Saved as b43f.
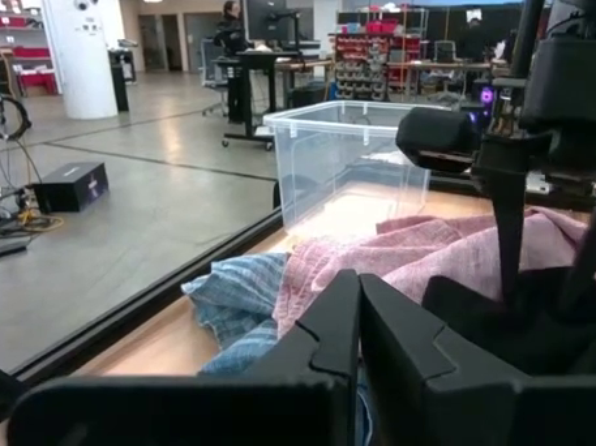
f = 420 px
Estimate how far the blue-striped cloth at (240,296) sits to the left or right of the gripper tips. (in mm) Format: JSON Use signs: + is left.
{"left_mm": 77}
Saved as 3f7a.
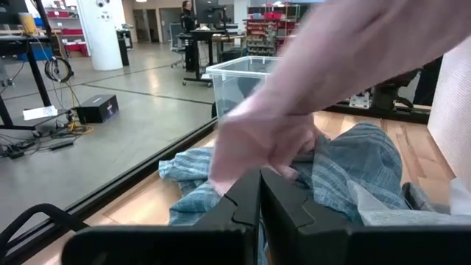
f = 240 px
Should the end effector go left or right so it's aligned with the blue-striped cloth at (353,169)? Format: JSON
{"estimate": "right"}
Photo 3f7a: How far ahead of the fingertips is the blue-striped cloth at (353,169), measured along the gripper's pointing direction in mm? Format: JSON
{"estimate_mm": 109}
